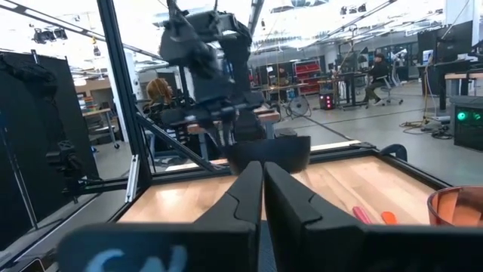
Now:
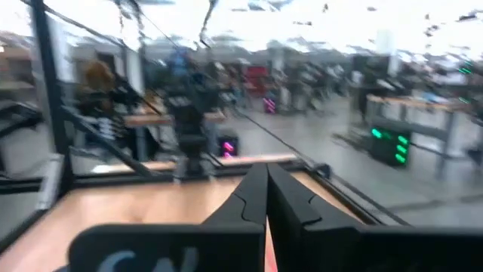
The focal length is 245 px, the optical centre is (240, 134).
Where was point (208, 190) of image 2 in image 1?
hidden
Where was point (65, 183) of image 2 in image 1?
[142, 179]
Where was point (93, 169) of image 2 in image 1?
[166, 169]
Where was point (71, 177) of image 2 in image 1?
[148, 175]
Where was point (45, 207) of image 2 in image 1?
[130, 200]
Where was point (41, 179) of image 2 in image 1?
[126, 179]
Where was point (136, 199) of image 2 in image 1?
[204, 191]
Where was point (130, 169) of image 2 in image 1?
[196, 165]
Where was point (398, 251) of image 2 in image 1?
on the gripper
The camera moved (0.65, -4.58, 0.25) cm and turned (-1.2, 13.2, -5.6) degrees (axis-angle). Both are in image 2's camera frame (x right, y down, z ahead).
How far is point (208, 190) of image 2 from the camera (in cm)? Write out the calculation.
Match in image 1: hidden, so can't triangulate
Estimated depth ~ 71.9 cm
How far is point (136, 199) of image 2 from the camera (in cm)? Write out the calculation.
Match in image 1: (204, 191)
Lens distortion: small
With the camera's turn undone = (204, 191) rotated by (1.2, -13.2, 5.6) degrees = (138, 182)
Shift in y = 182 - 199 = -17 px
Pixels from centre = 182 - 134 = 48 px
Depth = (focal length * move down - pixels from centre * move ahead) / shift = (245 * (-4.58) - 48 * 0.25) / (-17) = (-1122.1 - 12) / (-17) = -1134.1 / (-17) = 66.7 cm
